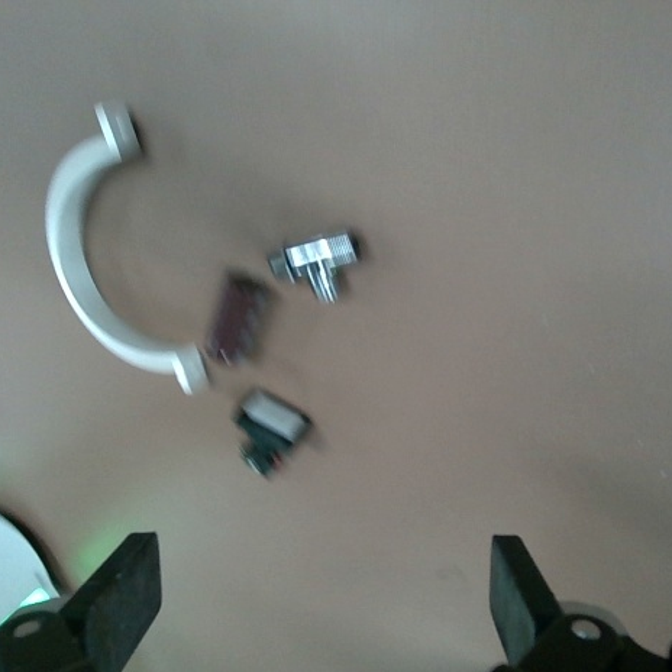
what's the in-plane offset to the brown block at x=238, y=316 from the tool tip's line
It needs 7.4 cm to the left and 6.8 cm up.

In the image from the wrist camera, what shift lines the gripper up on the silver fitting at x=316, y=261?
It needs 1.8 cm to the left and 10.3 cm up.

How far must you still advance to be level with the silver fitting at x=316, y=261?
20.1 cm along the approach axis.

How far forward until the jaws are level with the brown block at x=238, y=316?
22.6 cm more.

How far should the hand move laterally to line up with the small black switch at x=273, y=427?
Best guess: 5.3 cm to the left.

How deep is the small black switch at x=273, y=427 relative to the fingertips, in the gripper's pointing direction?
23.7 cm.

